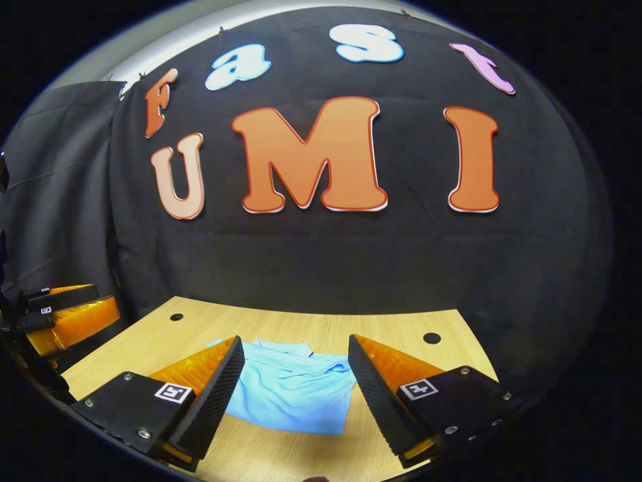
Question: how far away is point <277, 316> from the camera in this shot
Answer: Roughly 62.4 cm.

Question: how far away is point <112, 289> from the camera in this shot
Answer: Roughly 49.0 cm.

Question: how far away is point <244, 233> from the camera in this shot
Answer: Roughly 56.8 cm.

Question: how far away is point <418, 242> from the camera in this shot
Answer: Roughly 50.3 cm.

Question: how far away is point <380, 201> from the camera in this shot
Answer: Roughly 48.0 cm.

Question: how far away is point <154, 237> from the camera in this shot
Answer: Roughly 61.5 cm.

